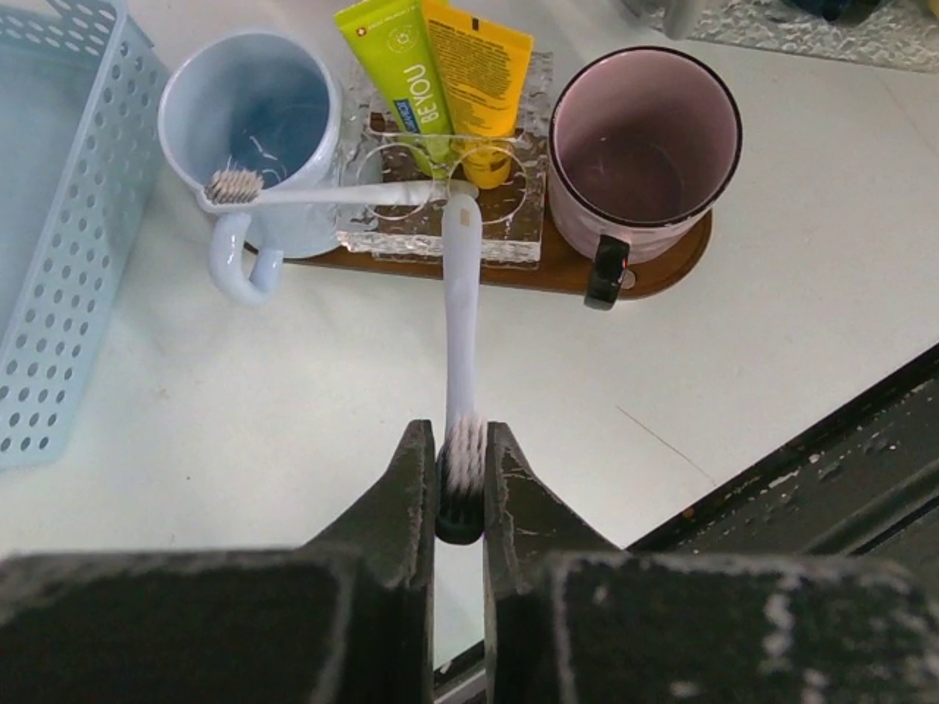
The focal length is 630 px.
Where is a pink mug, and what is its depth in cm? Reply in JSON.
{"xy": [646, 131], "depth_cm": 36.2}
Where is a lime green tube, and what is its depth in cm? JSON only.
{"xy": [386, 52], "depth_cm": 26.2}
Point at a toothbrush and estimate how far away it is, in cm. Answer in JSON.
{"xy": [459, 461], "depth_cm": 11.9}
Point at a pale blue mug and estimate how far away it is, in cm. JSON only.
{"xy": [253, 91], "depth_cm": 35.3}
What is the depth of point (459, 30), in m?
0.243
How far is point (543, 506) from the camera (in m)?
0.090
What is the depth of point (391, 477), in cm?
10.4
